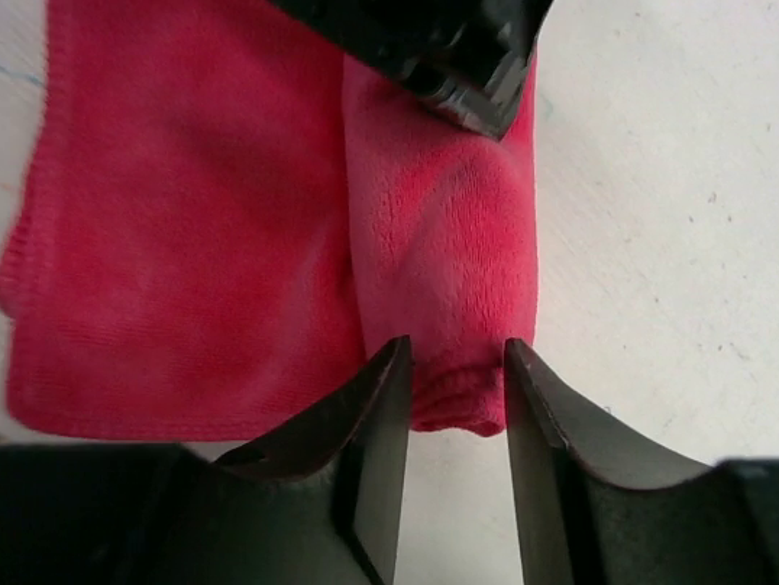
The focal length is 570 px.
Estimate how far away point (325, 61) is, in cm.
20.0
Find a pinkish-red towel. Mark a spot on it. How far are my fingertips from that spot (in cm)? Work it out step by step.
Where the fingertips would meet: pixel (456, 353), depth ~ 14.9 cm
Pinkish-red towel: pixel (249, 213), depth ~ 19.2 cm
Ahead = object depth - fingertip depth = 19.2 - 14.9 = 4.3 cm
Right of the fingertips ~ -7.0 cm
Down from the fingertips ~ -4.2 cm
Distance = sqrt(ahead**2 + right**2 + down**2) = sqrt(4.3**2 + (-7.0)**2 + (-4.2)**2) = 9.2 cm
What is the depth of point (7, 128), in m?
0.174
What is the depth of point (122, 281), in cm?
17.7
